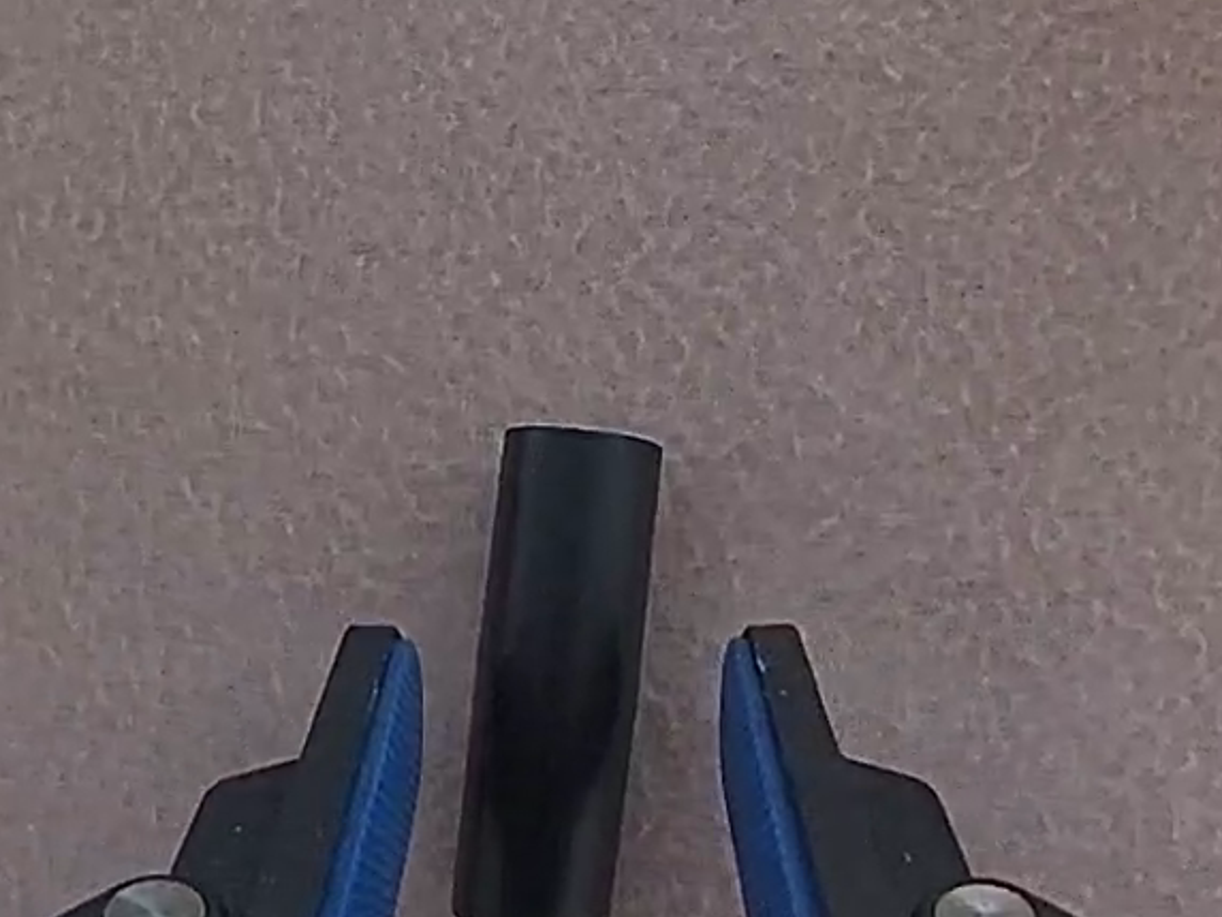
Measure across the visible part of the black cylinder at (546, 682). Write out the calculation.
Real size ≈ 1.6 cm
Endpoints: (476, 675), (638, 692)
Size in pixels = √((638 - 476)² + (692 - 675)²) = 163 px
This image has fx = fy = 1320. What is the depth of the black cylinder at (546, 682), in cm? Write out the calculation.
Distance = focal length · real size / size in pixels = 1320 · 1.6 / 163 = 13.0 cm
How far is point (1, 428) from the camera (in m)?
0.155
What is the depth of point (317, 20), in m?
0.162
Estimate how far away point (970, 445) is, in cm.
13.9
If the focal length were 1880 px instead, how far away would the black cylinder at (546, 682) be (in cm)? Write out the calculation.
Distance = focal length · real size / size in pixels = 1880 · 1.6 / 163 = 18.5 cm
